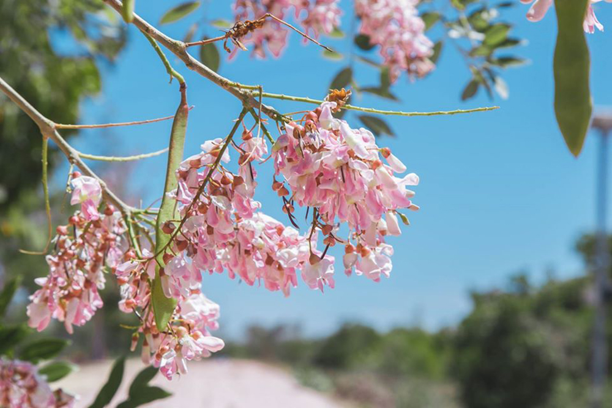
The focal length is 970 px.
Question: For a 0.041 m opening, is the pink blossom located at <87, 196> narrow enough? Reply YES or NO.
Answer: YES

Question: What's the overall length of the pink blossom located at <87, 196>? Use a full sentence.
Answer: The overall length of the pink blossom located at <87, 196> works out to 0.025 m.

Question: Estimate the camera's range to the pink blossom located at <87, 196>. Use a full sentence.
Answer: The camera sees the pink blossom located at <87, 196> at a depth of 0.524 m.

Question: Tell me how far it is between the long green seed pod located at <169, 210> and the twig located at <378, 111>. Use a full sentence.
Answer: The real-world distance between the long green seed pod located at <169, 210> and the twig located at <378, 111> is approximately 0.108 m.

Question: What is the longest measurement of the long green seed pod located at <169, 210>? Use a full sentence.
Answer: The longest visible dimension of the long green seed pod located at <169, 210> is 0.114 m.

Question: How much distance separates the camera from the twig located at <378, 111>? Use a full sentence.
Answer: Looking through the camera, the twig located at <378, 111> is about 0.427 m away.

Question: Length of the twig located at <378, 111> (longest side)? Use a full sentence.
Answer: Tip to tip, the twig located at <378, 111> measures about 0.107 m.

